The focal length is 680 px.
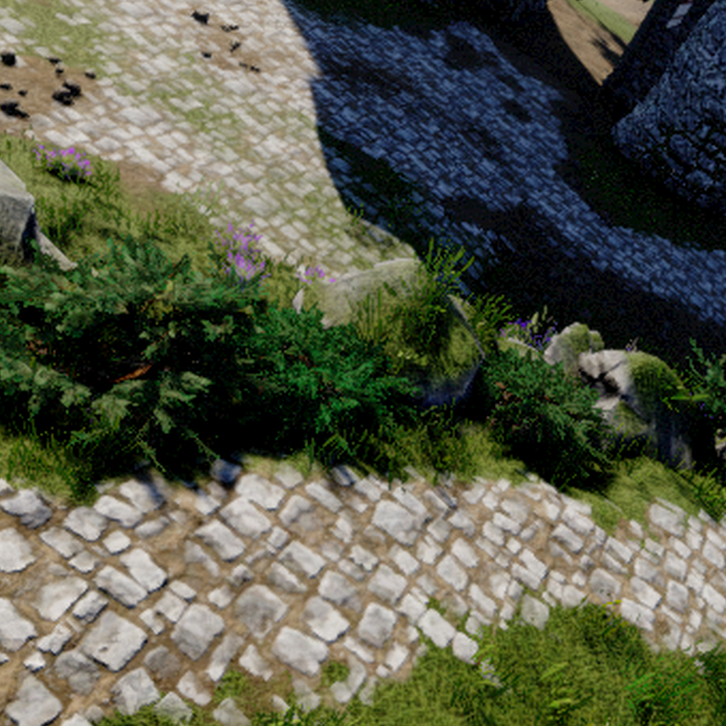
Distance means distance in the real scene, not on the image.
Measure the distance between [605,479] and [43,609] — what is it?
6.74 meters

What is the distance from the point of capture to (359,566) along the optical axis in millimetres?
6204

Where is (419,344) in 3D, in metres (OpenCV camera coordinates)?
(0.76, -0.19, 8.69)

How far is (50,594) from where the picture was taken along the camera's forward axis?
5013 mm

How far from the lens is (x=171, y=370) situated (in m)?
6.63

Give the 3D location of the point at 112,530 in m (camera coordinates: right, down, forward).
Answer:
(-1.88, 1.33, 5.52)

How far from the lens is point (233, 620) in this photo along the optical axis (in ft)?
18.1

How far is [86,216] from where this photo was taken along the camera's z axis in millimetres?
11026

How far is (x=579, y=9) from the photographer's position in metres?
33.3

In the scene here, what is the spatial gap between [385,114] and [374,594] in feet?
46.2

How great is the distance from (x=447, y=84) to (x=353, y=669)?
62.1 ft

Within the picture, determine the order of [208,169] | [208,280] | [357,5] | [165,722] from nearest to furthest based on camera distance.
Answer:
[165,722] → [208,280] → [208,169] → [357,5]

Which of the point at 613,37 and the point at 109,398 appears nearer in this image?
the point at 109,398

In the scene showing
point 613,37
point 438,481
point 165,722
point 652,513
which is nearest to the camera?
point 165,722

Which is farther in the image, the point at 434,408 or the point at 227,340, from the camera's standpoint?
the point at 434,408

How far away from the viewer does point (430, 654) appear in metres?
5.82

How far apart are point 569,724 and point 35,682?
13.4 ft

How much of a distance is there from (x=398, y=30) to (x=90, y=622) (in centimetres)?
2112

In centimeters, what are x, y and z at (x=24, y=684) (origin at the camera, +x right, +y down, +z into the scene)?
(-213, 208, 456)

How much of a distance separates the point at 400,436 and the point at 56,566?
3412 mm

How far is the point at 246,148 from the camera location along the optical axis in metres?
14.5

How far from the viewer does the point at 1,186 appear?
7.06 meters

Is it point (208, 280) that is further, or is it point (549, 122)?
point (549, 122)
